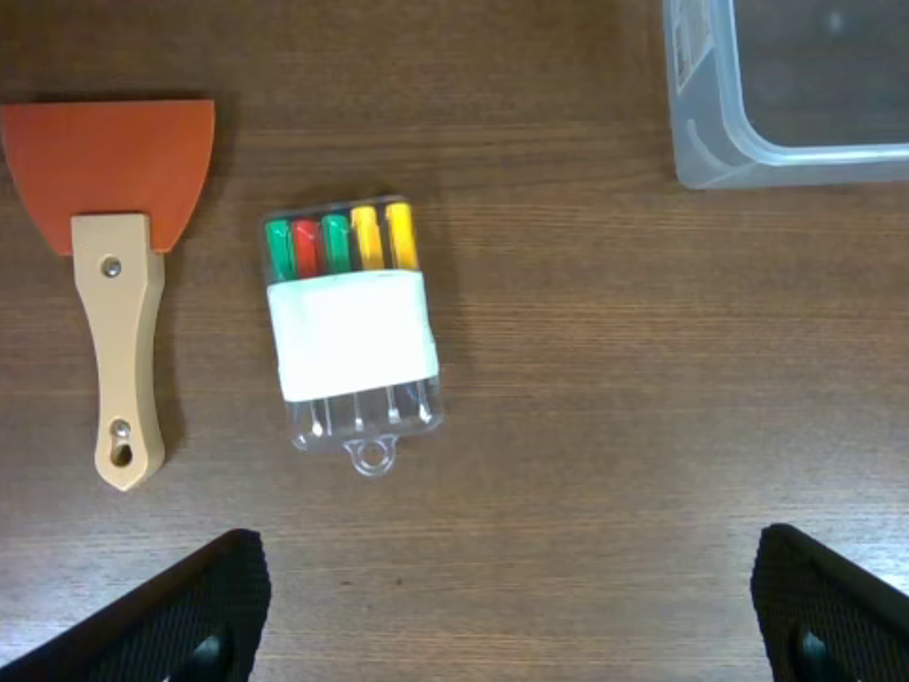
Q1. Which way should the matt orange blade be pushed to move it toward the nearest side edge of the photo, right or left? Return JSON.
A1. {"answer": "left"}

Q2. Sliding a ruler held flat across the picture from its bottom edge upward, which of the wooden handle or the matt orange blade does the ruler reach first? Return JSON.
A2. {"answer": "the wooden handle"}

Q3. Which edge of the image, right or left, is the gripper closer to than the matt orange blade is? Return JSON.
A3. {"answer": "right"}

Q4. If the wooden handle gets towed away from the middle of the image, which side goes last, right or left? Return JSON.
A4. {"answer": "right"}

